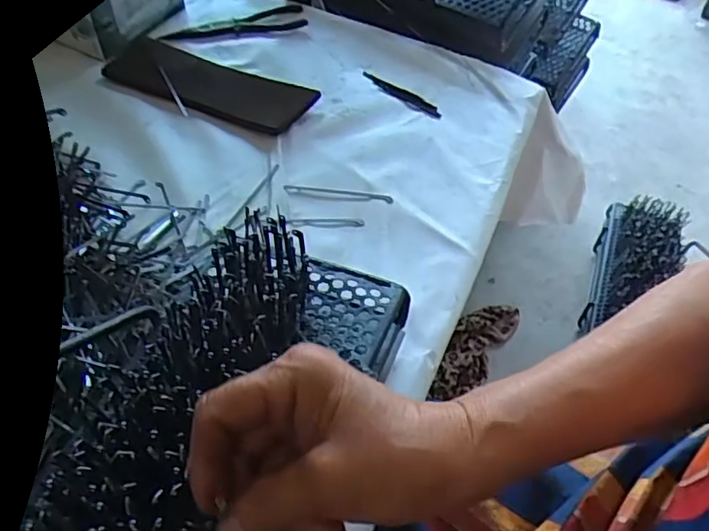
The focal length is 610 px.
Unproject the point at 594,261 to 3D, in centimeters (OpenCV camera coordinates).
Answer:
(51.7, -0.9, 131.6)

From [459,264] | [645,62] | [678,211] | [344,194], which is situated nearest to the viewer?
[459,264]

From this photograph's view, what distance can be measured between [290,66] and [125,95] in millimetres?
203

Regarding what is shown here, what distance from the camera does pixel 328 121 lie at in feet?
2.333

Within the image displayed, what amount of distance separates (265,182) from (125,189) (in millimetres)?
140

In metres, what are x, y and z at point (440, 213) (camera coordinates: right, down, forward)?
(0.087, -0.053, 0.616)

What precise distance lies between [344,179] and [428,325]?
0.200 metres

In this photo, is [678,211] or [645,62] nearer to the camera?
[678,211]

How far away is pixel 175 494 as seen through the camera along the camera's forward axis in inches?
11.25

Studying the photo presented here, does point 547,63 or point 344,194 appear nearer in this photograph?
point 344,194

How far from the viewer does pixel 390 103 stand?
2.389 feet

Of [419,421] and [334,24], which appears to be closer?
[419,421]

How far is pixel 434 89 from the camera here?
2.476 ft

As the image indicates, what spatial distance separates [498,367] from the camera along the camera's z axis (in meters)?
1.120

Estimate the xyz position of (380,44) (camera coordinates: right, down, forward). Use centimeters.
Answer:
(3.4, -29.5, 81.5)

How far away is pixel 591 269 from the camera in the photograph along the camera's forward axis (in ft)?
4.260

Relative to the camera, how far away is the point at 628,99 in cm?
183.3

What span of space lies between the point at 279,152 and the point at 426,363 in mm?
301

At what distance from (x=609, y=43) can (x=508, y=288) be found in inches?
44.59

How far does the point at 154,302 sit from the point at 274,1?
565mm

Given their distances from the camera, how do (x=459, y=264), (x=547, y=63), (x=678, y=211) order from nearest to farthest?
(x=459, y=264), (x=547, y=63), (x=678, y=211)

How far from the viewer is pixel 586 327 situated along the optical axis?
1171mm

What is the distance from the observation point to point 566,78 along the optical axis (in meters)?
1.148
